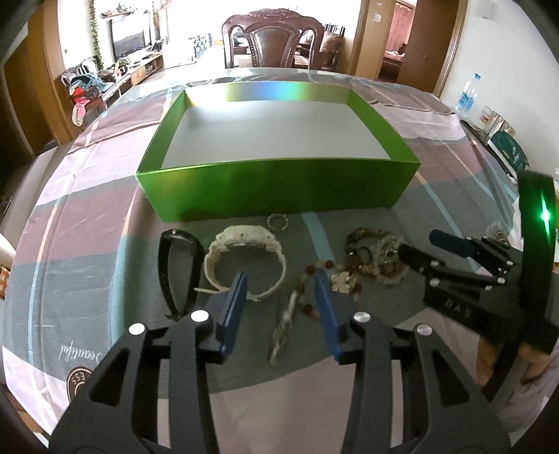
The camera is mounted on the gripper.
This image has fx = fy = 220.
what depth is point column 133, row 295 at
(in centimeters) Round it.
Close to 16 centimeters.
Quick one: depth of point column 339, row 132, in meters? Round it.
0.33 meters or so.
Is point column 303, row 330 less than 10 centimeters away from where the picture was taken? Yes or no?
no
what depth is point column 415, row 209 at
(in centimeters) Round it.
I'd say 25 centimeters.
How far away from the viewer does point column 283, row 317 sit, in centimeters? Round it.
Around 16 centimeters.
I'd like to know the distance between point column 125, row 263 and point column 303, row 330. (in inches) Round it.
roughly 7 inches
